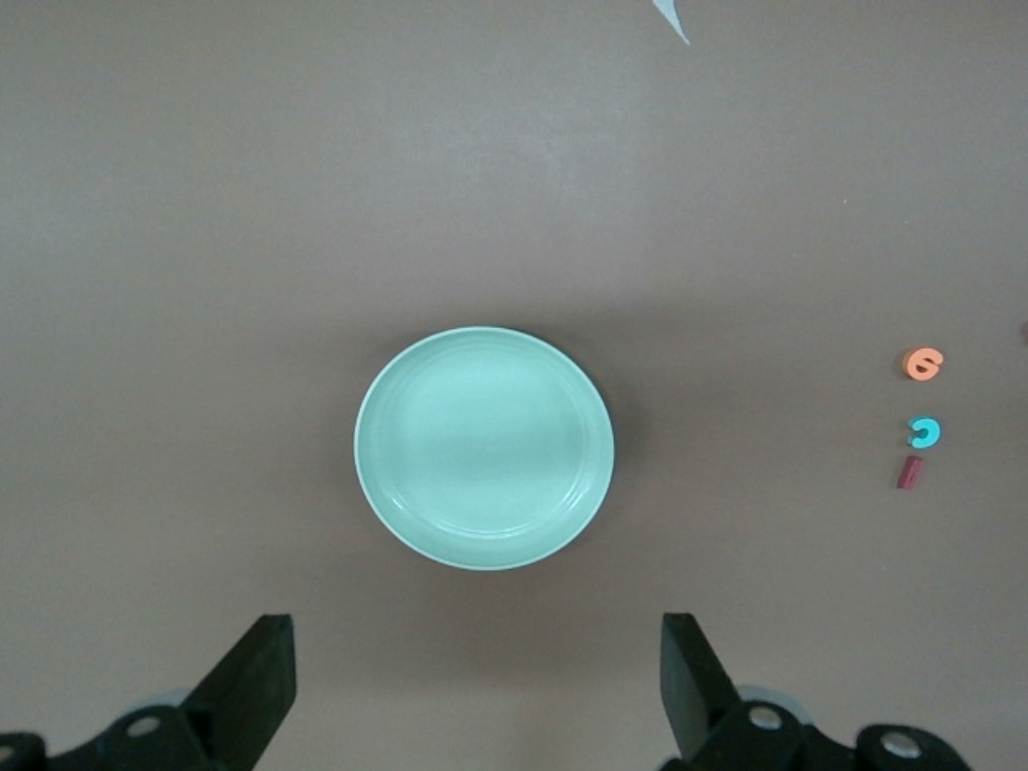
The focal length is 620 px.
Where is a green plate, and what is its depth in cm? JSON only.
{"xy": [484, 437], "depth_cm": 49.1}
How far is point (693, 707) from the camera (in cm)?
12.2
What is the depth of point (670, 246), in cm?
45.6
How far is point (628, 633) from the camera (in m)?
0.54
